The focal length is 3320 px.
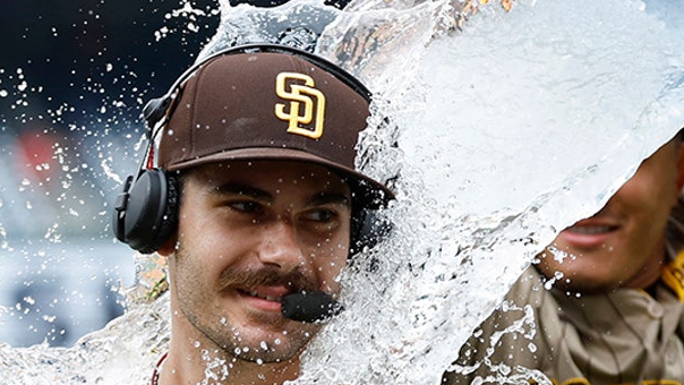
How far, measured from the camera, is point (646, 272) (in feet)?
20.8

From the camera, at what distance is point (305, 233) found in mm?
4754

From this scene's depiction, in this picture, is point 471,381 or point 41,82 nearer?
point 471,381

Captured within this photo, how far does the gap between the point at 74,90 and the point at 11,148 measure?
778mm

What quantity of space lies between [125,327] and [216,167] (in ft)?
2.93

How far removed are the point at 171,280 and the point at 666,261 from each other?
177 centimetres

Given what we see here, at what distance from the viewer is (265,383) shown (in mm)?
4738

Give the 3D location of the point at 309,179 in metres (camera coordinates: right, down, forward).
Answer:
(-0.05, -0.02, 4.74)

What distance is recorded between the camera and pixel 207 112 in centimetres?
471

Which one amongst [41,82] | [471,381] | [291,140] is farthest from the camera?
[41,82]

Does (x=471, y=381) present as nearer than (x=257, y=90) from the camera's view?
No

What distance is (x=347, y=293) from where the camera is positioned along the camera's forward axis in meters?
4.76

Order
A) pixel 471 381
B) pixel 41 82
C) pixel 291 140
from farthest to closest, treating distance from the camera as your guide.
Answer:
1. pixel 41 82
2. pixel 471 381
3. pixel 291 140

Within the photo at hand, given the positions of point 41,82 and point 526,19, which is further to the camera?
point 41,82

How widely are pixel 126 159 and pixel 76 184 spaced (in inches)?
73.9

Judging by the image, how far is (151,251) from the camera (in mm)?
4832

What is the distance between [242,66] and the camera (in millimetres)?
4743

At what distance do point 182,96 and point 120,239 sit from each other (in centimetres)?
24

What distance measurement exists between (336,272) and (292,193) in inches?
5.1

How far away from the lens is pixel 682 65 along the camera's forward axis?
4.80m

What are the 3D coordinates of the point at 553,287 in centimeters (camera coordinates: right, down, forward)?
(40, 18, 621)

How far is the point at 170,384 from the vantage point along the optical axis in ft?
16.0

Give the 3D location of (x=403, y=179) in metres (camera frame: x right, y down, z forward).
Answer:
(0.09, -0.02, 4.80)
